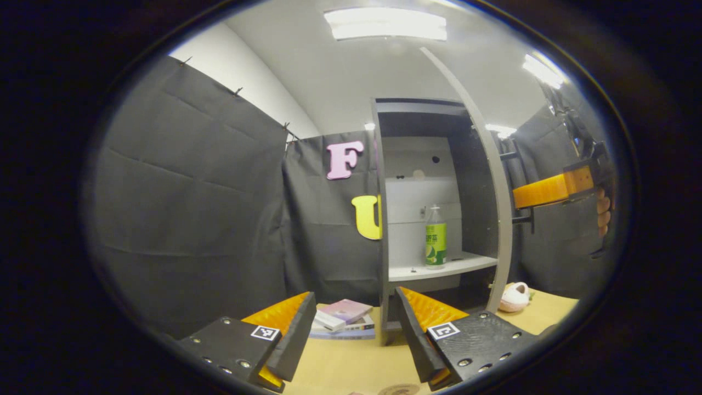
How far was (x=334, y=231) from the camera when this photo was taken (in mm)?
1132

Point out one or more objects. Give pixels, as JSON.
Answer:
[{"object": "round brownish mat", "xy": [400, 389]}, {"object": "pink-and-white soft toy", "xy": [515, 297]}, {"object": "clear bottle", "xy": [435, 237]}, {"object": "cabinet", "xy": [387, 219]}, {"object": "door", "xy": [504, 210]}]

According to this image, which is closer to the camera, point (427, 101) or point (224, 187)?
point (427, 101)

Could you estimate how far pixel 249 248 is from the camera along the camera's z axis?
857 millimetres

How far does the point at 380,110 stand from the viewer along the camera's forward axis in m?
0.56

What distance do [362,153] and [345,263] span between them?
0.94 metres

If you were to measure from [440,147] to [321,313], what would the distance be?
3.370 ft

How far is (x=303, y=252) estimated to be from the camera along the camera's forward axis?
3.601ft

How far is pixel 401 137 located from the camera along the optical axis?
0.80 metres

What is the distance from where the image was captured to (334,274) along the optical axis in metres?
1.03

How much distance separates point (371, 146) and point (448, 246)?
1.03 m

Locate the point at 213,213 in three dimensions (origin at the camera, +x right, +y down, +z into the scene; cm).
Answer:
(-67.8, 8.1, 67.2)

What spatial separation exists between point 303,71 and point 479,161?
256.7 cm

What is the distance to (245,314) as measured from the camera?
64.1 centimetres

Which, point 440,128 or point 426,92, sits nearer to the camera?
point 440,128

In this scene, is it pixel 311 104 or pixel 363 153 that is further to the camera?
pixel 311 104

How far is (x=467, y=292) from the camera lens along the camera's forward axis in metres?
0.51

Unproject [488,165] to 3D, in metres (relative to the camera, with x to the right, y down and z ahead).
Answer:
(0.451, -0.124, 0.434)
